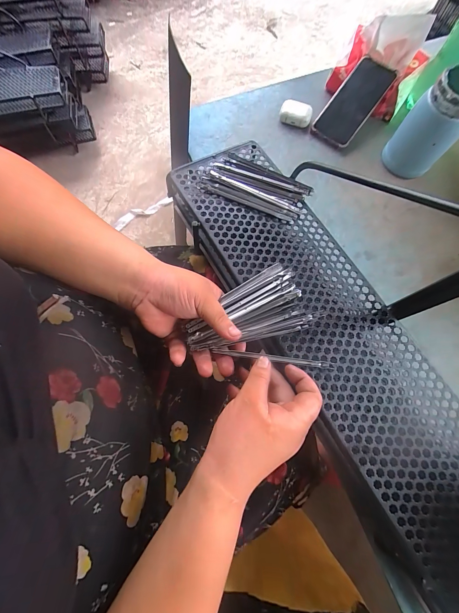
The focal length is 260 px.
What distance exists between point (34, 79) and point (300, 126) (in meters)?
0.859

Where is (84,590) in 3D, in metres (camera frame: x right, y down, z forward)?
(-0.113, 0.220, 0.201)

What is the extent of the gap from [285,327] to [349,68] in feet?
1.755

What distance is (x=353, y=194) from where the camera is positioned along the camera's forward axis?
465mm

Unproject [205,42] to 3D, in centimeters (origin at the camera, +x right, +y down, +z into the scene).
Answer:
(-10.9, -117.4, 115.3)

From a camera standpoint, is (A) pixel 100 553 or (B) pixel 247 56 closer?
(A) pixel 100 553

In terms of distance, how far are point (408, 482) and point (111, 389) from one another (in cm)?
31.3

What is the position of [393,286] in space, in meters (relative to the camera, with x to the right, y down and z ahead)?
(0.264, -0.033, 0.418)

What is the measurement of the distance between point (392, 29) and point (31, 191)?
2.111 feet

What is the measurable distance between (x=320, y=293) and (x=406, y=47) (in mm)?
520

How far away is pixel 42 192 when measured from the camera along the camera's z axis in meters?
0.268

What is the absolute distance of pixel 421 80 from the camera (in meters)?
0.474

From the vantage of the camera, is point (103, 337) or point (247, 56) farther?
point (247, 56)

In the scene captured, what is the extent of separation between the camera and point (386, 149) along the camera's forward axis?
0.479 metres

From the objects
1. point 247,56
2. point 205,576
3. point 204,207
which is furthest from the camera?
point 247,56

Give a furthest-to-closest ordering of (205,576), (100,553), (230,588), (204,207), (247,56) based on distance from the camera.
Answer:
1. (247,56)
2. (230,588)
3. (204,207)
4. (100,553)
5. (205,576)

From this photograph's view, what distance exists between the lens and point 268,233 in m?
0.338

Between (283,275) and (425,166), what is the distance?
395mm

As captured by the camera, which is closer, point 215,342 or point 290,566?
point 215,342

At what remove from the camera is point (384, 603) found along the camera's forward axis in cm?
62.8

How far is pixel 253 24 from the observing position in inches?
48.27

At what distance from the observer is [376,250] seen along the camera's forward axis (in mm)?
436

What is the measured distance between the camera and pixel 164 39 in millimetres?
1106
